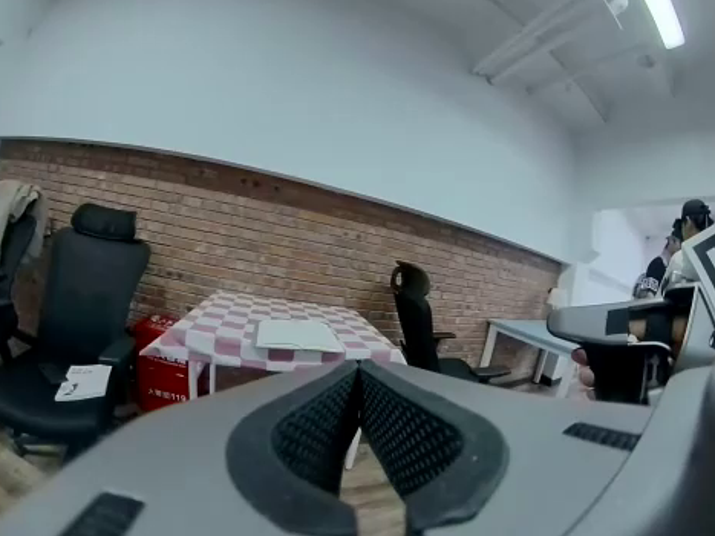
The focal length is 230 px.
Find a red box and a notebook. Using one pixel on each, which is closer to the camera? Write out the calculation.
Red box: at (163, 362), depth ≈ 88.8 cm
Notebook: at (297, 337), depth ≈ 74.8 cm
Compare the depths: 74.8 < 88.8
Closer to the camera: notebook
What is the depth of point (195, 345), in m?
0.608
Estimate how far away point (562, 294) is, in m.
1.916
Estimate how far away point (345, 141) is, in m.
1.242
